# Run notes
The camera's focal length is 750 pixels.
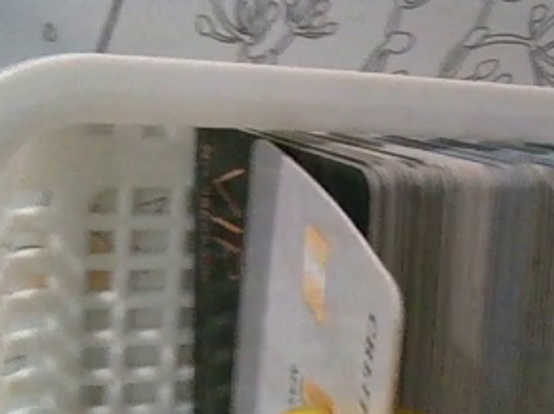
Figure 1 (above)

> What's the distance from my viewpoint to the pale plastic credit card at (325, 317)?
~89 millimeters
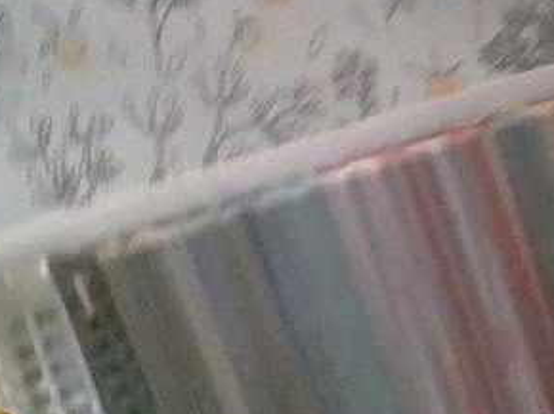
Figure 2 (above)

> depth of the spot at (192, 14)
~232 millimeters
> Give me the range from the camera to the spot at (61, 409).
~219 millimeters
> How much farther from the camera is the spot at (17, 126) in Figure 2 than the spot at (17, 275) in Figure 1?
85 millimeters
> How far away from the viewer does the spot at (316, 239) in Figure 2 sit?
~184 millimeters
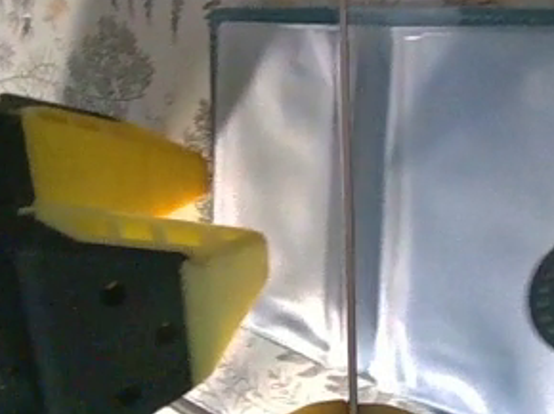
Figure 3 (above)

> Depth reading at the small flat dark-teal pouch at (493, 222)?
~167 millimeters
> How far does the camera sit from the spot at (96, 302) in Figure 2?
~170 millimeters
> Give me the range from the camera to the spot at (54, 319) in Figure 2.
~219 millimeters
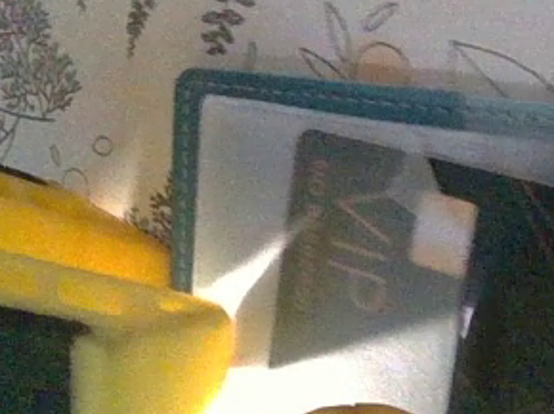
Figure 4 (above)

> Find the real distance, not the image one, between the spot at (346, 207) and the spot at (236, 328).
~33 millimeters
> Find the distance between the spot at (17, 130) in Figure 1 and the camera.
~97 millimeters
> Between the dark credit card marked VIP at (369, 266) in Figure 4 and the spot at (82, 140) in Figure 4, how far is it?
~82 millimeters
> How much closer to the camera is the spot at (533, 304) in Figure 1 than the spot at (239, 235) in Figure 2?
80 millimeters
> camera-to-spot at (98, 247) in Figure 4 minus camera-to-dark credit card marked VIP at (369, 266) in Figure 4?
~32 millimeters
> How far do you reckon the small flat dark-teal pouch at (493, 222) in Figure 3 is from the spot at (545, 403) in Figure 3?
~42 millimeters
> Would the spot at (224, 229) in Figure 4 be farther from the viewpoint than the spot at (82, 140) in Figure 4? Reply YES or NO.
NO
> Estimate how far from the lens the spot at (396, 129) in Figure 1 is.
~106 millimeters
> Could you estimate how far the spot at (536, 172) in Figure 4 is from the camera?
~99 millimeters
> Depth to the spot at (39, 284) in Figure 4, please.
~109 millimeters
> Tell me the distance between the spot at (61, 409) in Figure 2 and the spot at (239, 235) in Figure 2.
~82 millimeters
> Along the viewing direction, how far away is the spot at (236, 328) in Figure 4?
~134 millimeters
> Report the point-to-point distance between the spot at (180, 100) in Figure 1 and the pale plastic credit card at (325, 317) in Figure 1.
~33 millimeters
